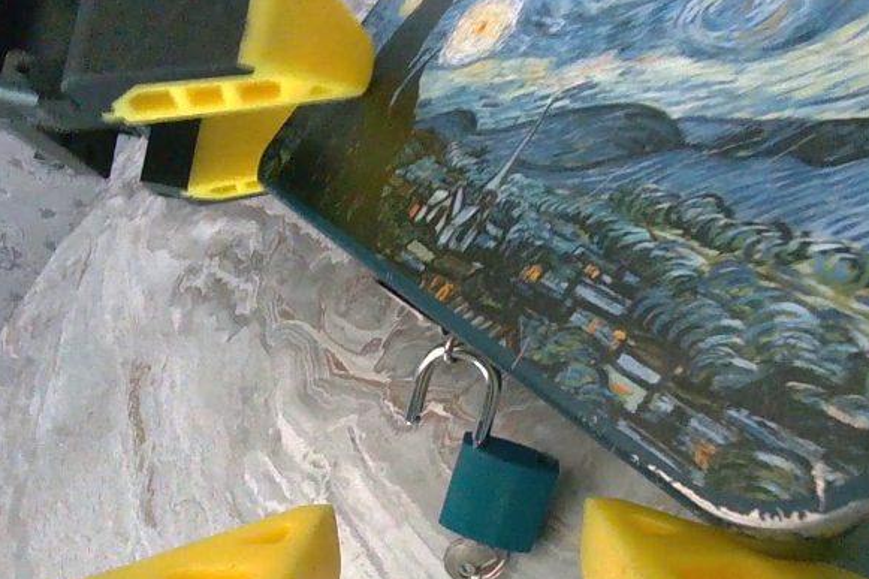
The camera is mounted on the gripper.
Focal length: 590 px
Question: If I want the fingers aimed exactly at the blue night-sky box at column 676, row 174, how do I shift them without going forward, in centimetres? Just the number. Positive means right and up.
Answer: +3.1, +5.3

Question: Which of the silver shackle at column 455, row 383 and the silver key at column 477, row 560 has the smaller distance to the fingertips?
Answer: silver key

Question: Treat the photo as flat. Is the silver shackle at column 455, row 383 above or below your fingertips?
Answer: above

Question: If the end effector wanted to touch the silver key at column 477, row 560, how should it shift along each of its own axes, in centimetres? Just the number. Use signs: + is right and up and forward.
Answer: +0.5, -5.6, +4.2

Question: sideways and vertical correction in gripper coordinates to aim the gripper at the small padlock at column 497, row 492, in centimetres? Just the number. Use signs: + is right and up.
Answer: +0.9, -2.4

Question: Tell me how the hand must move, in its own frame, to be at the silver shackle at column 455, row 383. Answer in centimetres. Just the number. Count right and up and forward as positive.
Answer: -0.1, -3.2, +9.1

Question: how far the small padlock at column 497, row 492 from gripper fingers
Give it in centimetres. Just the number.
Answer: 4.2

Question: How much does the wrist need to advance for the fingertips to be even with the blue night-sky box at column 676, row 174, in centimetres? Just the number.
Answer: 1.6

